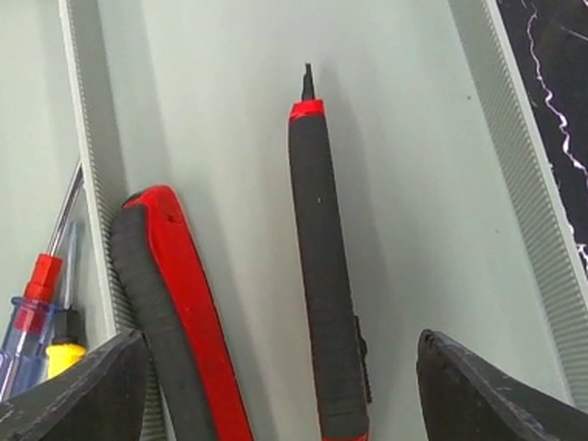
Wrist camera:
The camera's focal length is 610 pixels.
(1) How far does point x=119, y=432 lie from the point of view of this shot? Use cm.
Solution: 11.9 centimetres
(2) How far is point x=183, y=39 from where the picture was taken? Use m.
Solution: 0.285 metres
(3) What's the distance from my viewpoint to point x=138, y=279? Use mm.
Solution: 215 millimetres
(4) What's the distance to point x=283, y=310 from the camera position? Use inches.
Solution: 9.6 inches
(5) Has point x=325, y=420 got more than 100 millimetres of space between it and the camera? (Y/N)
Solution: Y
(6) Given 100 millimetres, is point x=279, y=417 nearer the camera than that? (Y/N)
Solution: N
